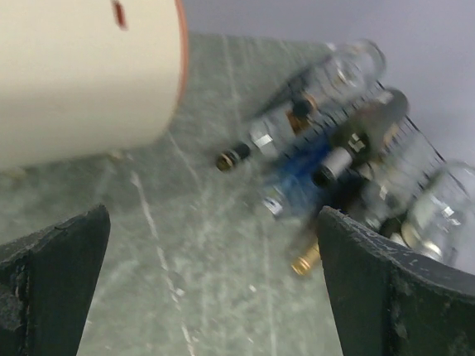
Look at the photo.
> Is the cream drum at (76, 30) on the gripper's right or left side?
left
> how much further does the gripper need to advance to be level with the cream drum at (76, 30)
17.6 centimeters
